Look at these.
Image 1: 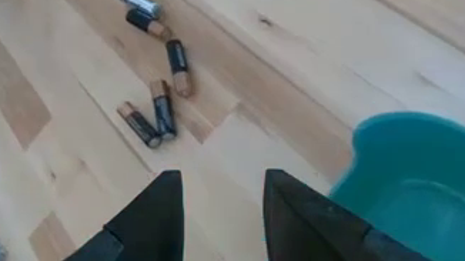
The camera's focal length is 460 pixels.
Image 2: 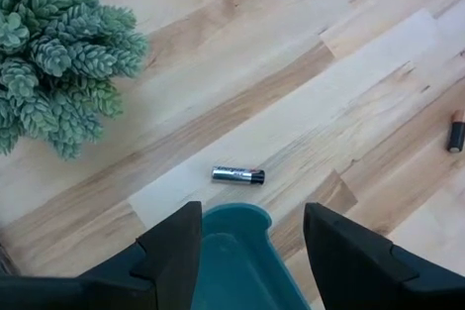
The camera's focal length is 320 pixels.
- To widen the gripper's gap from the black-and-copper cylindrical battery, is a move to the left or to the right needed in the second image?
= left
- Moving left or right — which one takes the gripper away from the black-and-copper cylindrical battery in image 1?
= right
